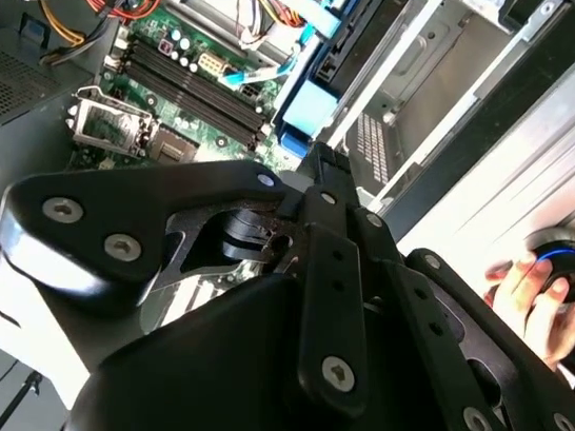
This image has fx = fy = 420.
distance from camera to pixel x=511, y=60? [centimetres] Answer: About 18.6cm.
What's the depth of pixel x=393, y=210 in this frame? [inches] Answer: About 9.2in.
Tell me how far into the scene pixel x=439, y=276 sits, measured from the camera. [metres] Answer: About 0.116m.
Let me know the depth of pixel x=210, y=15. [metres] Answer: About 0.348m.
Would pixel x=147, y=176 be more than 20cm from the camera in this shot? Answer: Nope.
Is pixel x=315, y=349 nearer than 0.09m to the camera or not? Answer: Yep.
